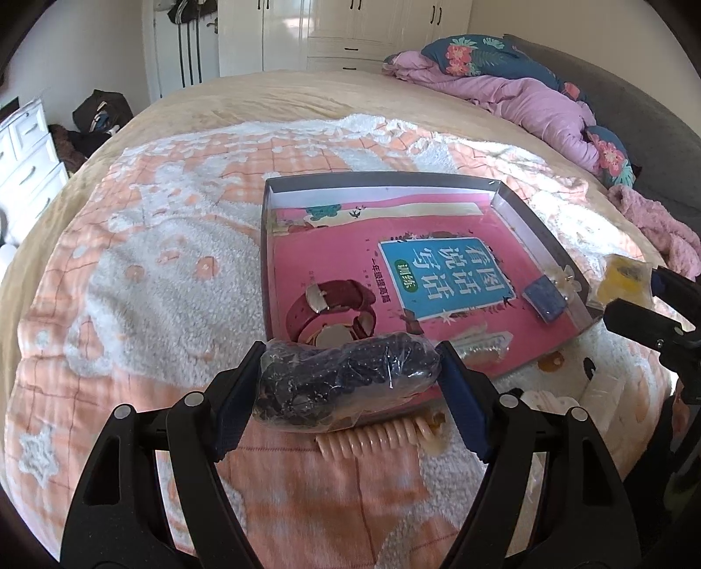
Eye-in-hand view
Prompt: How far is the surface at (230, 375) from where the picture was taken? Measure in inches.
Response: 3.4 inches

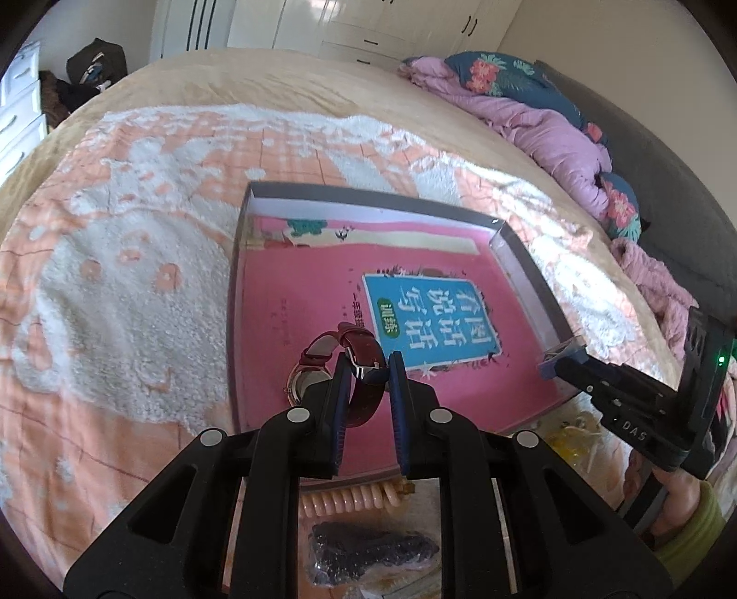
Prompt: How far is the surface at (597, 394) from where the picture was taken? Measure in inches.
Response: 5.9 inches

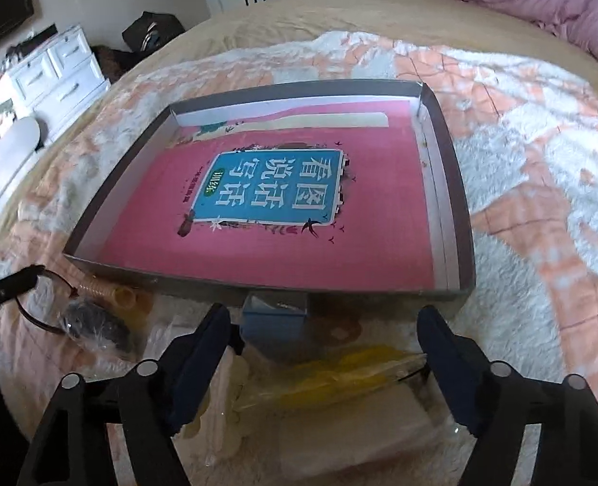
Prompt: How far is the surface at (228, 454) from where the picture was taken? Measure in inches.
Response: 4.5 inches

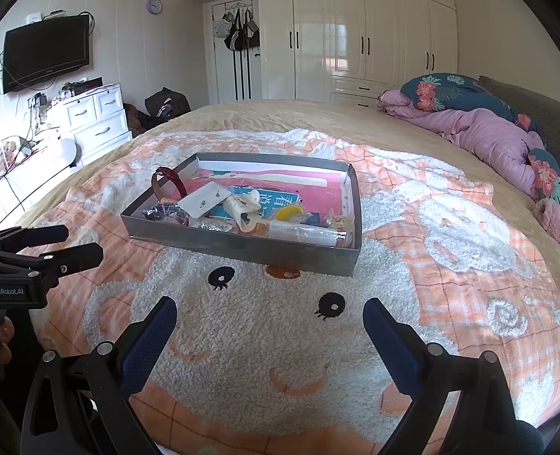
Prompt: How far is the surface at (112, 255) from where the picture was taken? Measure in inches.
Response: 9.6 inches

